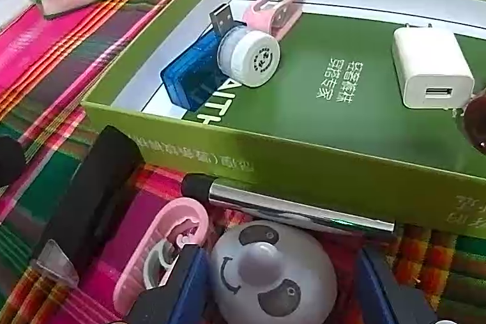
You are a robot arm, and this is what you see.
(1) If a divider is placed between the white jar and the pink clip, on which side of it in the image does the pink clip end up, left or right?
Solution: Left
(2) Loading items starting from the right side of the image, is the white panda gadget loaded before or after the white charger?
Solution: After
(3) A hand sweeping in sideways from the left side of the frame would come level with which one first, the white charger or the white jar?
Solution: The white jar
(4) If the two objects were slid sideways until they lined up along the camera's line of sight, which would be blocked from view, the white panda gadget or the white jar?
Solution: The white jar
(5) Which side of the image, right or left, is farther from the black bar?
Solution: Right
(6) Turning the picture a quarter turn clockwise, is the black bar then below or above the white panda gadget?
Solution: Above
